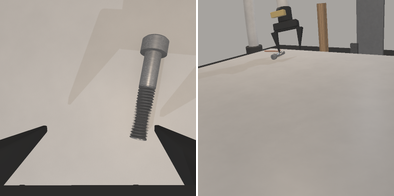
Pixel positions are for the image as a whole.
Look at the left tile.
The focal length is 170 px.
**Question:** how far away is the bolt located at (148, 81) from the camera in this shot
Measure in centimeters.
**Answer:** 14.5 cm

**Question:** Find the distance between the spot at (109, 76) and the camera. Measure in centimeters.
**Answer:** 17.4 cm

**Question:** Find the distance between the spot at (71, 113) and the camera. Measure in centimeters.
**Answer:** 17.8 cm

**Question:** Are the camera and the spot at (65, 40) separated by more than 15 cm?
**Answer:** yes

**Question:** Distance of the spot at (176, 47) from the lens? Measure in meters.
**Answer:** 0.163 m

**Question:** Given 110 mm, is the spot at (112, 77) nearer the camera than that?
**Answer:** no

